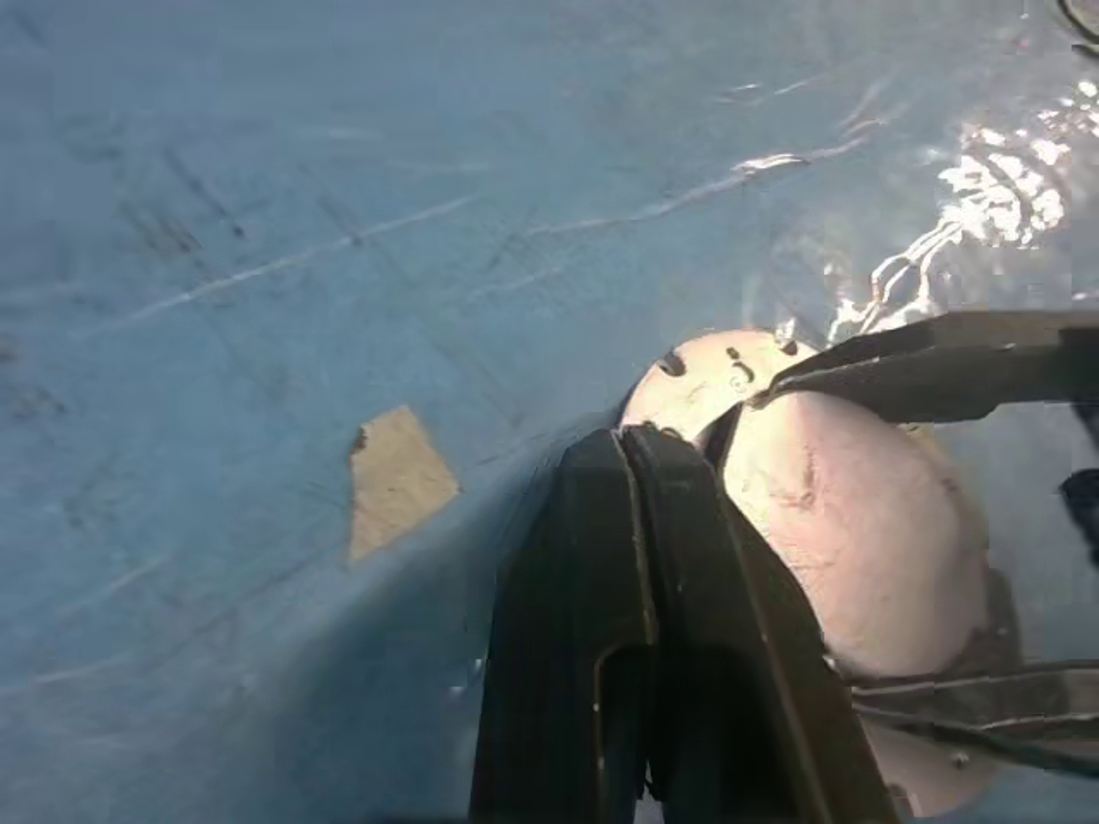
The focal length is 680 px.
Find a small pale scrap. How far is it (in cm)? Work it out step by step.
Pixel: (402, 479)
Endpoints: (355, 443), (409, 529)
Span in the image = √((409 - 355)² + (529 - 443)²) = 102 px
Physical span ≈ 2.1 cm
Depth = focal length × physical span / span in the image = 680 × 2.1 / 102 = 14.0 cm
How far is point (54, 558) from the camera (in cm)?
10.9
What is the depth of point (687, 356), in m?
0.147
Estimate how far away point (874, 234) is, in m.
0.267
